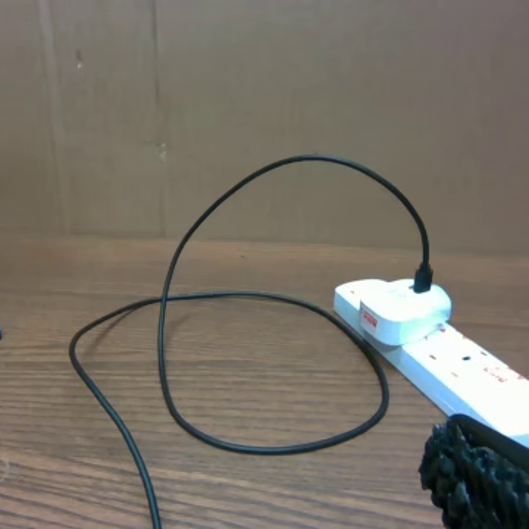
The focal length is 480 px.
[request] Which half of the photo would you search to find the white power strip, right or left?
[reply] right
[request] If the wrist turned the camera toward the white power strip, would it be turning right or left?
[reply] right
